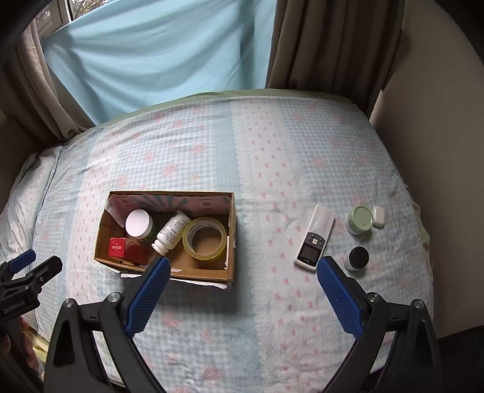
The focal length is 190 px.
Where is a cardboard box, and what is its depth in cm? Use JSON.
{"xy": [217, 205], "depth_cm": 40.0}
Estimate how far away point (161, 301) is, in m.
0.360
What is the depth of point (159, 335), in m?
0.321
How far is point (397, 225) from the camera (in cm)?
40.7
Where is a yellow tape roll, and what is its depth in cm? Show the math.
Location: (200, 223)
Endpoints: (204, 216), (204, 260)
Apparent span = 260 - 216 = 44 px
Real span ~ 9.5 cm
Distance = focal length * real span / apparent span = 190 * 9.5 / 44 = 41.0 cm
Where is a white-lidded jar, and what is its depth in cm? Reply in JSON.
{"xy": [170, 234], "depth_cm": 38.5}
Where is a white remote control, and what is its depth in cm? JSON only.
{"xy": [311, 248], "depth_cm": 39.5}
